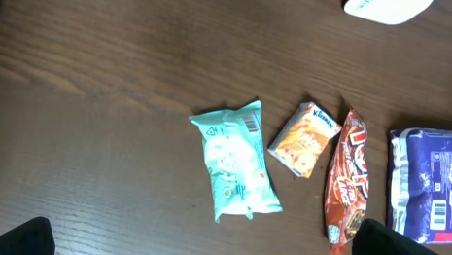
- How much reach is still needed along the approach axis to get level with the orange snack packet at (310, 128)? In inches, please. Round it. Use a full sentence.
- The axial distance from the jaws to the orange snack packet at (310, 128) is 10 in.
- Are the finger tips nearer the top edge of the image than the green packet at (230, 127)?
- No.
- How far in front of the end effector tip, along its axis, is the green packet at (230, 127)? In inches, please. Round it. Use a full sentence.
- In the gripper's forward direction, the gap from the tips to the green packet at (230, 127) measures 9 in.
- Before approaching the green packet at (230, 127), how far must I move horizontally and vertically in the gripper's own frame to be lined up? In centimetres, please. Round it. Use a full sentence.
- To center the green packet at (230, 127) on the tool axis, the gripper moves 3 cm to the right and 8 cm down.
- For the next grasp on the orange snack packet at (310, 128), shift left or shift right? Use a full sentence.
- Compared with the jaws, the orange snack packet at (310, 128) is off to the right.
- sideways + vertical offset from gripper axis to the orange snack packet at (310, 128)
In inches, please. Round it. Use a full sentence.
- The sideways and vertical offset from the gripper's axis to the orange snack packet at (310, 128) is 5 in to the right and 3 in down.
